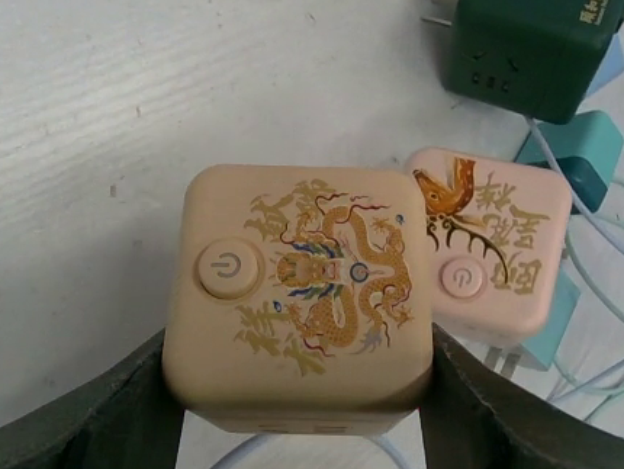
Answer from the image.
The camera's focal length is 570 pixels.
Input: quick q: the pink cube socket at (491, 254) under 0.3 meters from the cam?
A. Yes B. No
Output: A.
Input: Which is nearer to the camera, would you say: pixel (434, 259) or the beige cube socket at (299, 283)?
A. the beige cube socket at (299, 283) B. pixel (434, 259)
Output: A.
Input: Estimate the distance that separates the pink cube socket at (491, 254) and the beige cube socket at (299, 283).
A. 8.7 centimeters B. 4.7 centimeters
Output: A.
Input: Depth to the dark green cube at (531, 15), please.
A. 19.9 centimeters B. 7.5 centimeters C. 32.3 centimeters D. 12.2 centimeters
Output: A.
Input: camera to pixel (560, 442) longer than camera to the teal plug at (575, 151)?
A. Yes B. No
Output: B.
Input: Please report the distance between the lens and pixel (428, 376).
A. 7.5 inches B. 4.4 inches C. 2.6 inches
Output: B.
